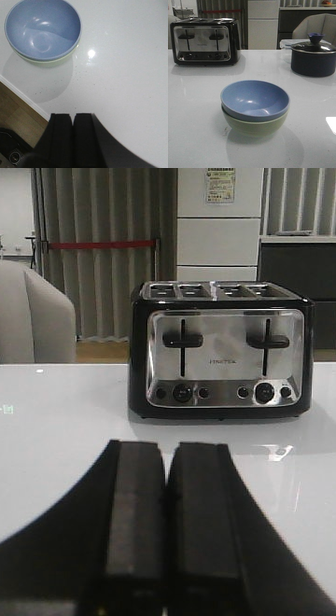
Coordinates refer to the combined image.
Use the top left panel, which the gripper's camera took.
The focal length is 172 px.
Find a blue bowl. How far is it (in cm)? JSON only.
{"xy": [43, 28], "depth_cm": 36.1}
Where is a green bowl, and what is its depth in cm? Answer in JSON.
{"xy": [46, 62], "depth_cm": 29.3}
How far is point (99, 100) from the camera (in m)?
0.33
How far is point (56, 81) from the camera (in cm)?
34.2
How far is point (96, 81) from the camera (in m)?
0.34
